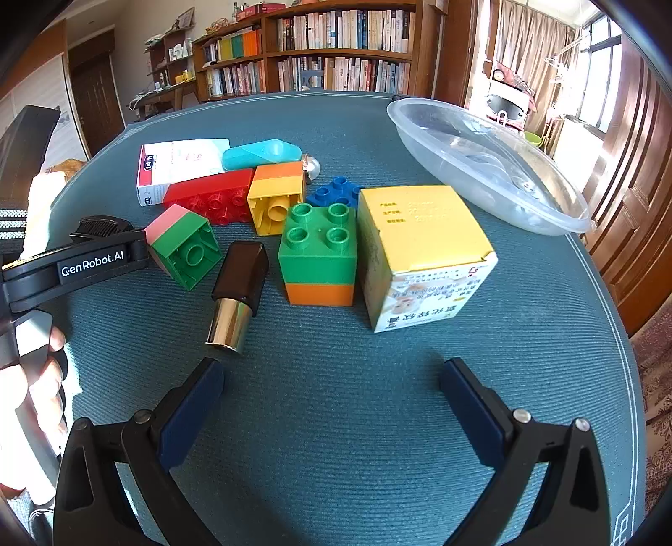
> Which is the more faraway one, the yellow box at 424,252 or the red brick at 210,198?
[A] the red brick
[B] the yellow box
[A] the red brick
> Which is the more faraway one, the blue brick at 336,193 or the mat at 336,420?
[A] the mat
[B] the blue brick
[B] the blue brick
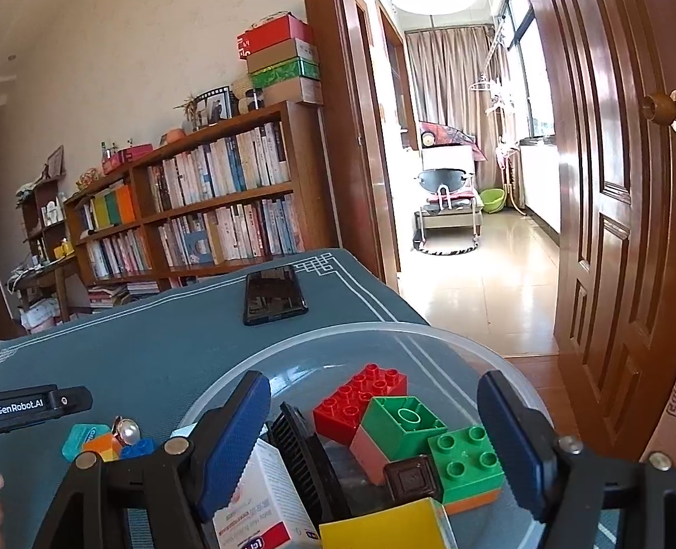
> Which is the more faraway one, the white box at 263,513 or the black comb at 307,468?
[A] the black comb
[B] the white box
[A] the black comb
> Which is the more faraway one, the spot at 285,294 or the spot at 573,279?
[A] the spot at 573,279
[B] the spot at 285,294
[A] the spot at 573,279
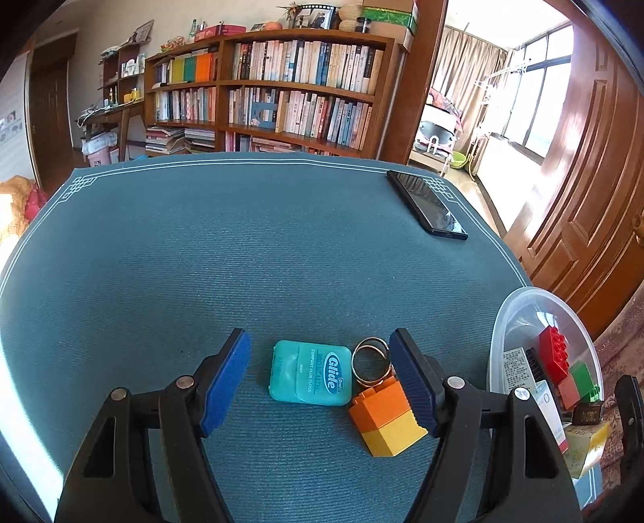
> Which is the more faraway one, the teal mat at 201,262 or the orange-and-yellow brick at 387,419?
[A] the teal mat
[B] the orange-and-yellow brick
[A] the teal mat
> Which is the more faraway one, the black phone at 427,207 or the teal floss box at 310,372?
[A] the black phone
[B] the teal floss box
[A] the black phone
